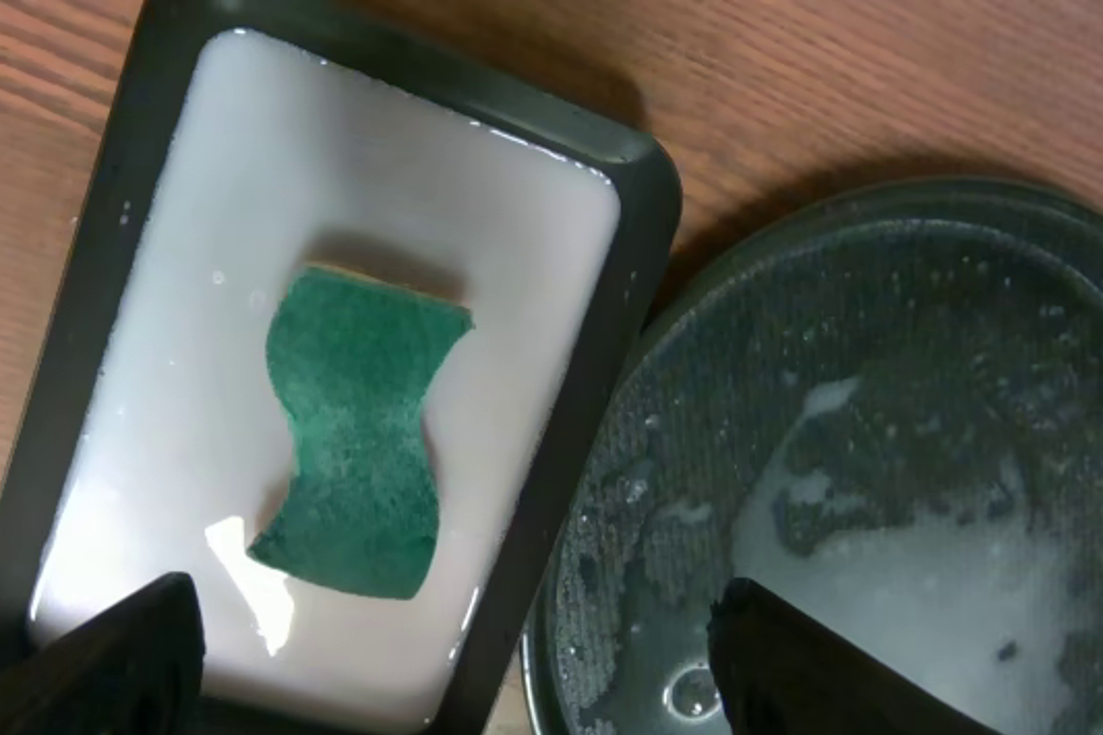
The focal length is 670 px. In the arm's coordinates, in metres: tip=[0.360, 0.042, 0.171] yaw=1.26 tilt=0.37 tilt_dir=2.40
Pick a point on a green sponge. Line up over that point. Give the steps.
Green sponge: pixel (363, 334)
Spot straight below the gripper: (387, 418)
Offset right in the picture ≈ -0.009 m
Offset up in the picture ≈ 0.030 m
Picture right, in the arm's axes = (cos(yaw), sin(yaw)) = (cos(1.26), sin(1.26)) = (0.306, 0.952)
Picture up, in the arm's axes = (-sin(yaw), cos(yaw)) = (-0.952, 0.306)
Move = offset right * picture right + offset up * picture up = -0.009 * (0.306, 0.952) + 0.030 * (-0.952, 0.306) = (-0.031, 0.001) m
Goal = tip + move = (0.360, 0.042) + (-0.031, 0.001) = (0.329, 0.043) m
Length of the move = sqrt((-0.031)^2 + 0.001^2) = 0.031 m
Lined up before moving (within 0.02 m)? 0.031 >= 0.02, so no
